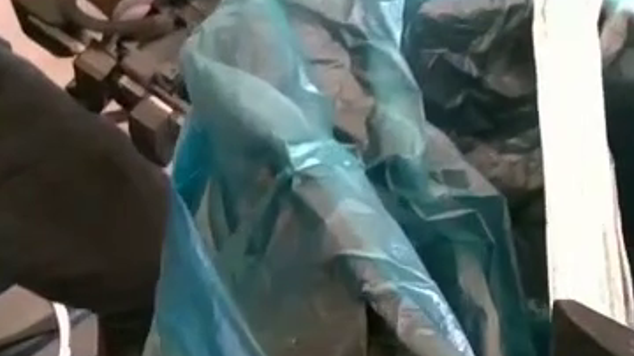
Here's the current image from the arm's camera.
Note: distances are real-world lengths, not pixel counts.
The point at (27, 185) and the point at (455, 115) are 22.6 inches apart.
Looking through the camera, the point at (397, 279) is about 4.6 inches away.
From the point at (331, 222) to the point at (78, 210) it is 24.9 inches.
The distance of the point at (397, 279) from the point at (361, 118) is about 2.9 inches.
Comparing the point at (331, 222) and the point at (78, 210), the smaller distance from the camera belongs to the point at (331, 222).
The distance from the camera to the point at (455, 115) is 9.1 inches.
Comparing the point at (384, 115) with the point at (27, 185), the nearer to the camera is the point at (384, 115).
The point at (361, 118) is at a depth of 7.0 inches.
